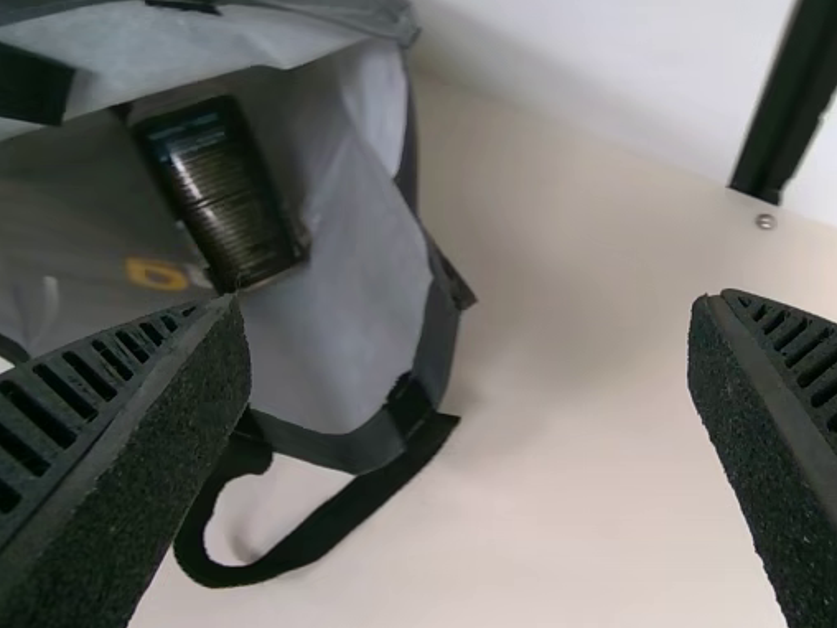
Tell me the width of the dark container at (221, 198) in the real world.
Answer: Approx. 0.060 m.
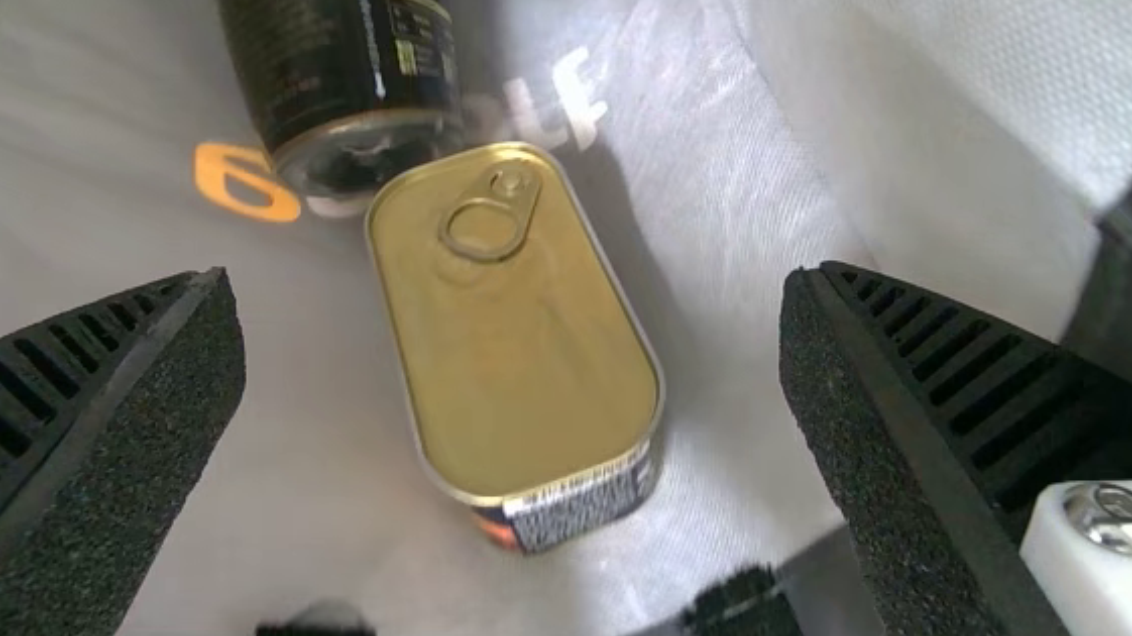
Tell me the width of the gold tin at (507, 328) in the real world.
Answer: Approx. 0.058 m.
